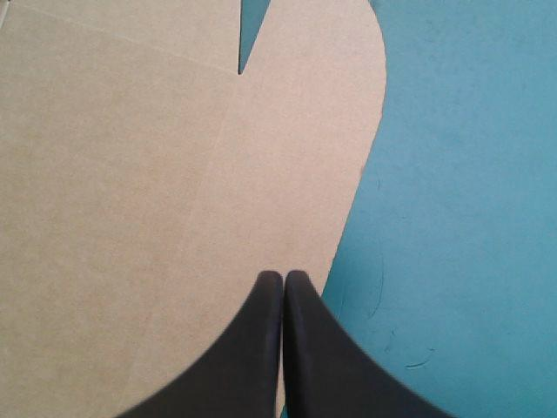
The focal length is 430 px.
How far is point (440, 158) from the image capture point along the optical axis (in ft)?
0.913

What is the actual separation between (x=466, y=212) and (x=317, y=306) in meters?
0.209

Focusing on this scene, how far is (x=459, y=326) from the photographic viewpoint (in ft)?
0.881

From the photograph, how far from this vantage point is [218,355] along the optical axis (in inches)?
3.03

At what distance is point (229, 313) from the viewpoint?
0.919 ft

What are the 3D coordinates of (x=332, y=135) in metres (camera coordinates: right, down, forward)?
(0.036, -0.035, 0.285)

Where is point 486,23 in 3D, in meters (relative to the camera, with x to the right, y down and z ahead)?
(0.136, -0.107, 0.283)

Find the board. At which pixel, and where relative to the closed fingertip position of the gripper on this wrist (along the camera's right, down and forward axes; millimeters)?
(130, 175), offset (-103, -41, 176)

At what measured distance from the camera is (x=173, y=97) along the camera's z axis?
30.1cm

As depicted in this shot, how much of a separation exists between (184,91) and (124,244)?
4.45 inches

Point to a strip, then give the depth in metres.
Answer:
(461, 175), 0.276 metres

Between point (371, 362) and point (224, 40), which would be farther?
point (224, 40)

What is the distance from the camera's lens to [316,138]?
0.938 feet

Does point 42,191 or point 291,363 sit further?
point 42,191

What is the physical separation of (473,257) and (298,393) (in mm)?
231

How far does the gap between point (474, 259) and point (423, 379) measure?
0.081 m

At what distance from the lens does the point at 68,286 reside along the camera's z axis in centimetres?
29.5

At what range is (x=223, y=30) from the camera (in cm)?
30.1
